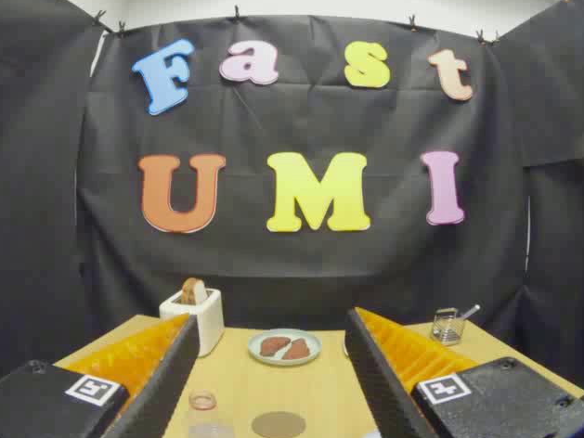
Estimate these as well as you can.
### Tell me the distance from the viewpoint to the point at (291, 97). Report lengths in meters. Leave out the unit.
0.946

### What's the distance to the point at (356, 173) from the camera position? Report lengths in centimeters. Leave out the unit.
94.9

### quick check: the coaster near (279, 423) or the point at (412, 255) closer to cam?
coaster near (279, 423)

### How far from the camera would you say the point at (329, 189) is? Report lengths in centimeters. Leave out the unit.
95.1

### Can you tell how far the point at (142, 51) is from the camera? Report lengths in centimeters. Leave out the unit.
96.1

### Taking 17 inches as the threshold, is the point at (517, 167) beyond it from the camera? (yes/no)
yes

